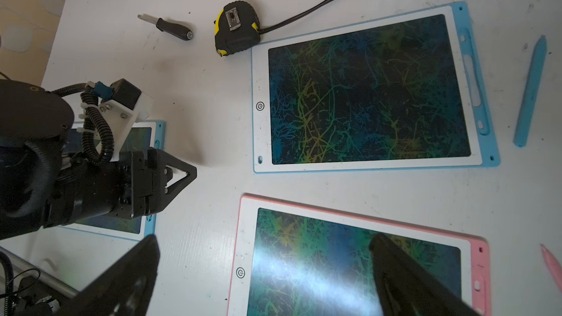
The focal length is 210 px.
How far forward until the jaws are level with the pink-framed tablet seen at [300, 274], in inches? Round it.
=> 4 in
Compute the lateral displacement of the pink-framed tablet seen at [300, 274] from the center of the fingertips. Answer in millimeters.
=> right: 50 mm
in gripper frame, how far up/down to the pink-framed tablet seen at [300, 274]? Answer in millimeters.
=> down: 184 mm
